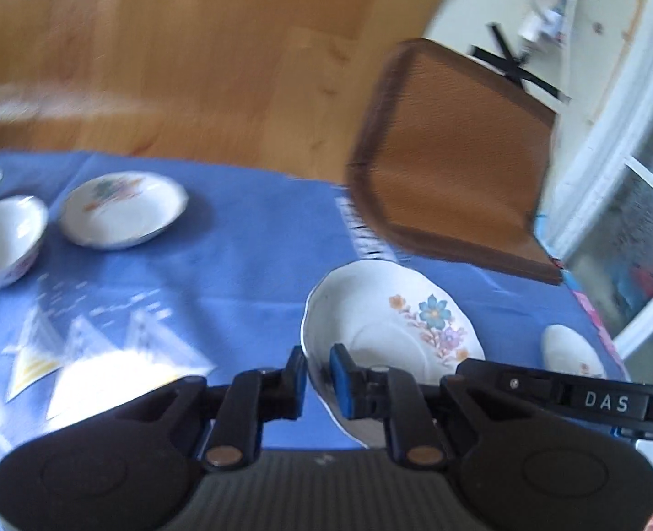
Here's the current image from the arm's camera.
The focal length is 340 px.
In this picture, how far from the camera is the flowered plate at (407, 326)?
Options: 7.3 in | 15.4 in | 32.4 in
7.3 in
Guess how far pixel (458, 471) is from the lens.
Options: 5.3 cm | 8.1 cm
5.3 cm
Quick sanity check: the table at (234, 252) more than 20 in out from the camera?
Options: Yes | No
No
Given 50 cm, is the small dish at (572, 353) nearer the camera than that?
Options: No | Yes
Yes
